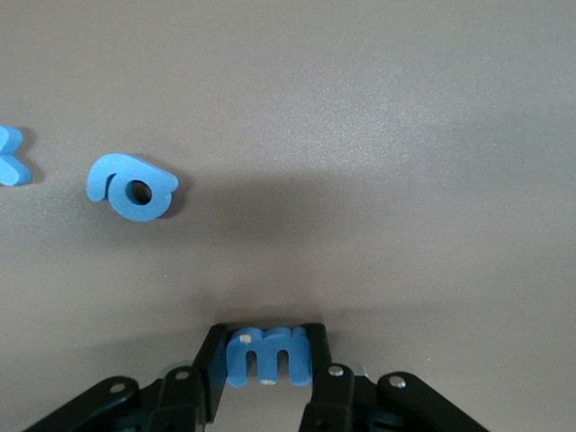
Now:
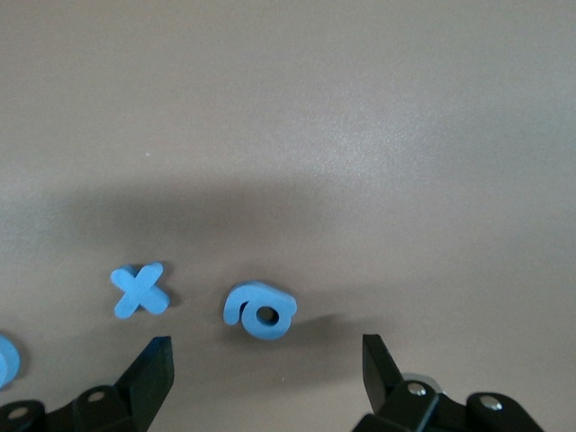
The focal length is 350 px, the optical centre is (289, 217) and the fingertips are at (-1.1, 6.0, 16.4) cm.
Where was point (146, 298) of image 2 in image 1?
out of view
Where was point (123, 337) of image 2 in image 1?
out of view
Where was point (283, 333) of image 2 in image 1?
[158, 214]
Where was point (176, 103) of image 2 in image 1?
out of view
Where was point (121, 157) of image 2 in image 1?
out of view
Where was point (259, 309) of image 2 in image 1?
[129, 183]
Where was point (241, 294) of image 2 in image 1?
[108, 165]
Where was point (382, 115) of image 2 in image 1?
out of view
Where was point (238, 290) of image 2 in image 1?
[104, 159]
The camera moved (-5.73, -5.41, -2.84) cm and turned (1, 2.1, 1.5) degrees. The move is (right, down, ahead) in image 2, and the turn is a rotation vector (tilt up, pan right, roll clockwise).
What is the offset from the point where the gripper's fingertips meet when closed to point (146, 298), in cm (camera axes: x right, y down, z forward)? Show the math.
Same point in image 1: out of view, so can't triangulate
Estimated depth ≈ 16.6 cm
Right of the camera = (x - centre x) · depth / focal length = (146 - 289) · 16.6 / 350 = -6.8 cm
Down from the camera = (y - centre y) · depth / focal length = (298 - 217) · 16.6 / 350 = 3.8 cm
From the fingertips = (right, down, depth) - fingertips = (-6.8, 3.8, 16.6) - (-1.1, 6.0, 16.4) = (-5.7, -2.2, 0.2) cm
If I closed now, would that point be between the fingertips? no
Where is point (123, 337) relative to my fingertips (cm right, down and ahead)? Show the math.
Same point in image 1: out of view, so can't triangulate
Estimated depth ≈ 17.4 cm
Right of the camera ≈ -8.4 cm
Down from the camera ≈ 6.0 cm
From the fingertips = (right, down, depth) - fingertips = (-8.4, 6.0, 17.4) - (-1.1, 6.0, 16.4) = (-7.3, 0.0, 1.0) cm
If I closed now, would that point be between the fingertips? no
